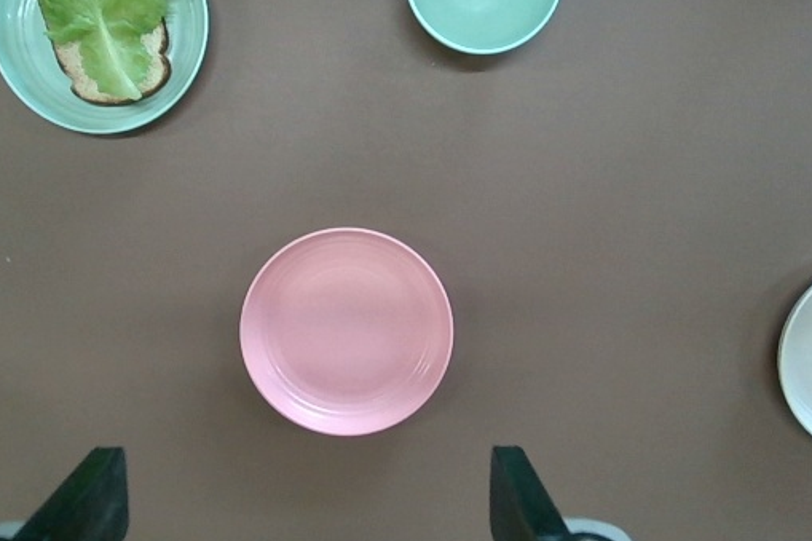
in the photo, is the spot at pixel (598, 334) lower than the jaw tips no
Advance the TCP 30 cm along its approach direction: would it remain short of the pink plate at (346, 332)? yes
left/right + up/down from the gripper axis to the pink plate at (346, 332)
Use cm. right 0.7 cm, then down 7.7 cm
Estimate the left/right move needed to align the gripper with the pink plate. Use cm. right 0.7 cm
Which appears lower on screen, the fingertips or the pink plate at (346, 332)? the fingertips
